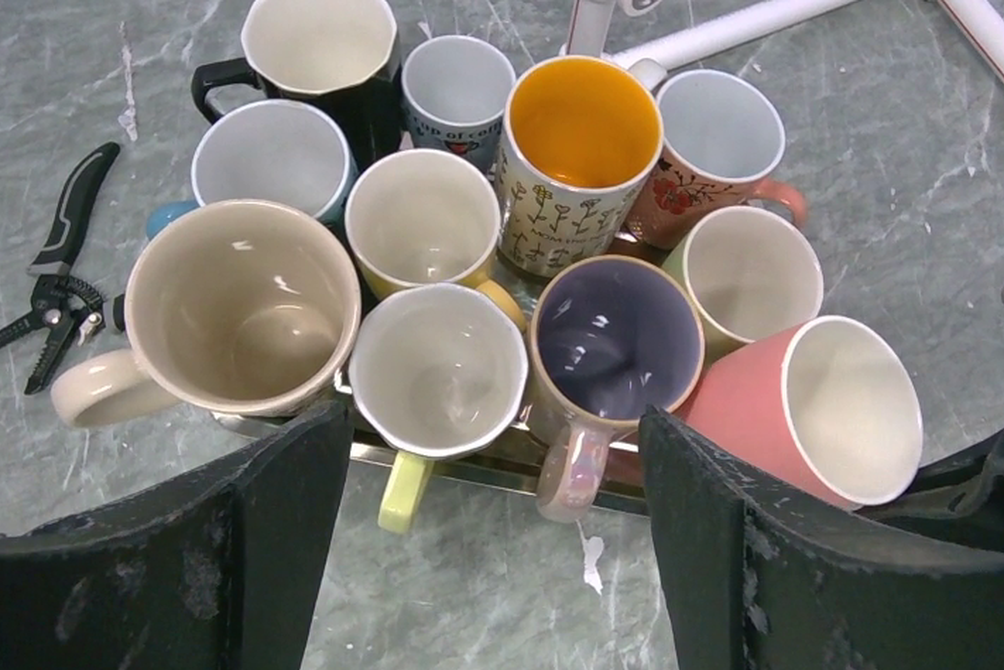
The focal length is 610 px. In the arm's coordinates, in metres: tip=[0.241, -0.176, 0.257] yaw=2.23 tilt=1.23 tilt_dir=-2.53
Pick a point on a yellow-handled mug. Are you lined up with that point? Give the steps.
Yellow-handled mug: at (421, 211)
Spot straight below the gripper: (455, 501)
Gap right in the image ≈ -0.029 m
Gap up in the image ≈ 0.150 m
Image right, in the arm's axes = (cos(yaw), sin(yaw)) = (cos(2.23), sin(2.23)) = (-0.612, 0.790)
Image up, in the arm's axes = (-sin(yaw), cos(yaw)) = (-0.790, -0.612)
Move = gap right * image right + gap up * image up = -0.029 * (-0.612, 0.790) + 0.150 * (-0.790, -0.612) = (-0.101, -0.115) m
New position = tip + move = (0.241, -0.176) + (-0.101, -0.115) = (0.140, -0.291) m
Distance to move = sqrt((-0.101)^2 + (-0.115)^2) = 0.153 m
Lined up (within 0.02 m)? 0.153 >= 0.02, so no
